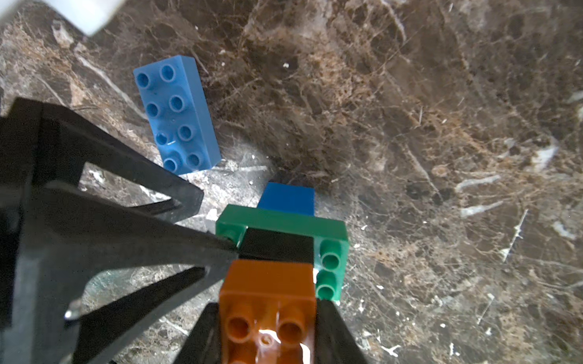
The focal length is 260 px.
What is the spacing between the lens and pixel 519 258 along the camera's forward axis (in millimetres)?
183

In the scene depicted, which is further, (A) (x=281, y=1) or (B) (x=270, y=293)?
(A) (x=281, y=1)

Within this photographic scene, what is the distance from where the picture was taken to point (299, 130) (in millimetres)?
167

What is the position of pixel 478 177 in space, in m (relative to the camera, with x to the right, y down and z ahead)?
(0.111, -0.003, 0.168)

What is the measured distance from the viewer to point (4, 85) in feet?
0.56

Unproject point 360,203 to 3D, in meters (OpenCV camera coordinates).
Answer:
(0.045, 0.013, 0.180)

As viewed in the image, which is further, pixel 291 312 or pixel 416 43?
pixel 416 43

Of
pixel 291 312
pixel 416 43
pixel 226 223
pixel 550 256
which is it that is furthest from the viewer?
pixel 550 256

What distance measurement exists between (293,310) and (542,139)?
169mm

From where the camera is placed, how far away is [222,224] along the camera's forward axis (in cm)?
12.8

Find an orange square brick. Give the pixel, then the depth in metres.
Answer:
(267,298), 0.086 metres

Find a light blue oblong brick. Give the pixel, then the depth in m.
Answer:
(177, 113), 0.152 m

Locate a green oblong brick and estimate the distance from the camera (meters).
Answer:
(332, 256), 0.127 meters

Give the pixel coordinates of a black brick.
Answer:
(277, 245)

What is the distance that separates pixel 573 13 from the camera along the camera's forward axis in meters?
0.14

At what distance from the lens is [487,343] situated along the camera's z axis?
0.21 m

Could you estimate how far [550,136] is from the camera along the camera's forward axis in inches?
6.22

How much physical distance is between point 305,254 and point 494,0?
0.15 m

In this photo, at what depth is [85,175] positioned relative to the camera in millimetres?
190

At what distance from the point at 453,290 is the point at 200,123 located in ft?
0.65

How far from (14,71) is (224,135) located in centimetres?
15.9
